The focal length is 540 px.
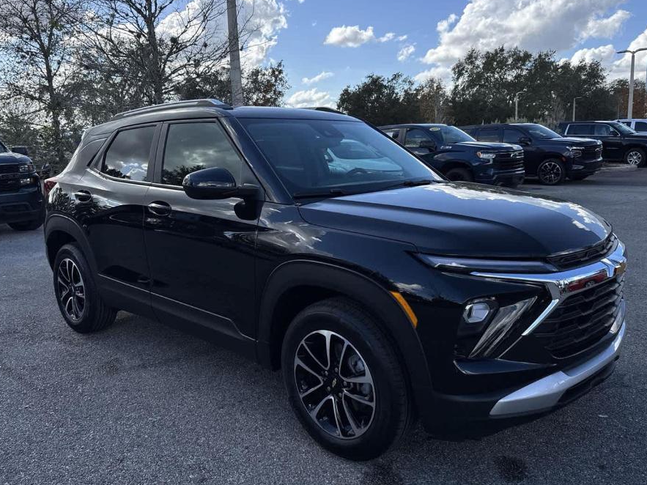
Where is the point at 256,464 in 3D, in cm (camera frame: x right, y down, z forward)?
(-33, 110, 271)

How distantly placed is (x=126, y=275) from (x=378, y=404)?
7.50 ft

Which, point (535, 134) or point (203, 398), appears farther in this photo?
point (535, 134)

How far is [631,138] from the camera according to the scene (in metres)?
20.4

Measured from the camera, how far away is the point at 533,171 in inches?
613

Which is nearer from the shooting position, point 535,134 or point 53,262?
point 53,262

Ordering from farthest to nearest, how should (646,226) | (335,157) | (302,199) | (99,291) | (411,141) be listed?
(411,141), (646,226), (99,291), (335,157), (302,199)

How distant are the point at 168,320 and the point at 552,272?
8.06 ft

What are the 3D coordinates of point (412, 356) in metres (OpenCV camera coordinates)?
(0.38, 0.48, 2.30)

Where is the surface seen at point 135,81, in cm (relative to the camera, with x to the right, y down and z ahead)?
(-474, -405, 1374)

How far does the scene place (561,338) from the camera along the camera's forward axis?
2.29 metres

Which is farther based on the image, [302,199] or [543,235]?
[302,199]

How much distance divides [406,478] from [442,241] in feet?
3.79

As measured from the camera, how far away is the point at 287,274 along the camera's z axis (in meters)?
2.71

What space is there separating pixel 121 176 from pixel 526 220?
2.91m

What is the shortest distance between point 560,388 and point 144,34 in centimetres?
1371

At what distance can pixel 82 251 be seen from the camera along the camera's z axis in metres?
4.41

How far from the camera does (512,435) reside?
286 centimetres

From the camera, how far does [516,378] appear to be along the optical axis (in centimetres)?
222

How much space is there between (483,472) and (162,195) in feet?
8.13

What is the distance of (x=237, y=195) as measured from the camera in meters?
2.93

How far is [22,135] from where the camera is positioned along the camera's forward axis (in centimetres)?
1751

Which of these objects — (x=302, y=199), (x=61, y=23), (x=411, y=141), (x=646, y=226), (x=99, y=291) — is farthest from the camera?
(x=61, y=23)
